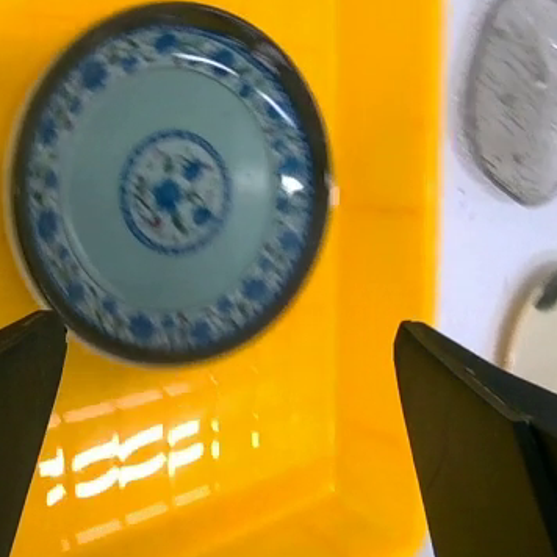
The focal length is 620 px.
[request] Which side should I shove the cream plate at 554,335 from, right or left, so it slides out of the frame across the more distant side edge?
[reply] Right
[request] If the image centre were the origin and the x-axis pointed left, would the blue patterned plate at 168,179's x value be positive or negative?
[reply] Positive
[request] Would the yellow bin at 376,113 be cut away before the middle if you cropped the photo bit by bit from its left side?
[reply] No
